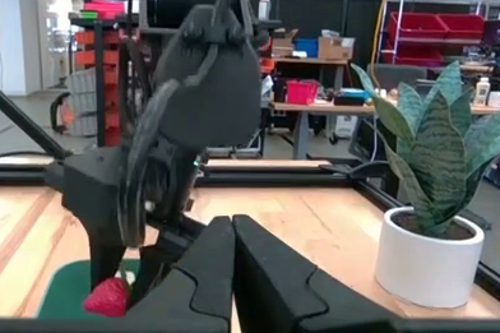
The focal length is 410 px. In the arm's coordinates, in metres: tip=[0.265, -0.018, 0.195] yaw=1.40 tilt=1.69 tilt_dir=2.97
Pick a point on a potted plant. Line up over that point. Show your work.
Potted plant: pixel (449, 146)
Spot straight below the gripper: below the image
Offset right in the image ≈ 0.220 m
Offset up in the image ≈ 0.257 m
Image right, in the arm's axes = (cos(yaw), sin(yaw)) = (cos(1.40), sin(1.40)) = (0.170, 0.985)
Image up, in the arm's axes = (-sin(yaw), cos(yaw)) = (-0.985, 0.170)
Move = offset right × image right + offset up × image up = 0.220 × (0.170, 0.985) + 0.257 × (-0.985, 0.170) = (-0.216, 0.260) m
New position = tip + move = (0.265, -0.018) + (-0.216, 0.260) = (0.049, 0.242) m
Length of the move = √((-0.216)² + 0.260²) = 0.338 m
Already lined up (within 0.02 m)? 0.338 ≥ 0.02, so no
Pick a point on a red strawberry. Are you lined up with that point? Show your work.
Red strawberry: pixel (106, 301)
Spot straight below the gripper: below the image
Offset right in the image ≈ -0.072 m
Offset up in the image ≈ 0.177 m
Image right, in the arm's axes = (cos(yaw), sin(yaw)) = (cos(1.40), sin(1.40)) = (0.170, 0.985)
Image up, in the arm's axes = (-sin(yaw), cos(yaw)) = (-0.985, 0.170)
Move = offset right × image right + offset up × image up = -0.072 × (0.170, 0.985) + 0.177 × (-0.985, 0.170) = (-0.187, -0.041) m
New position = tip + move = (0.265, -0.018) + (-0.187, -0.041) = (0.078, -0.059) m
Length of the move = √((-0.187)² + (-0.041)²) = 0.191 m
Lined up (within 0.02 m)? 0.191 ≥ 0.02, so no
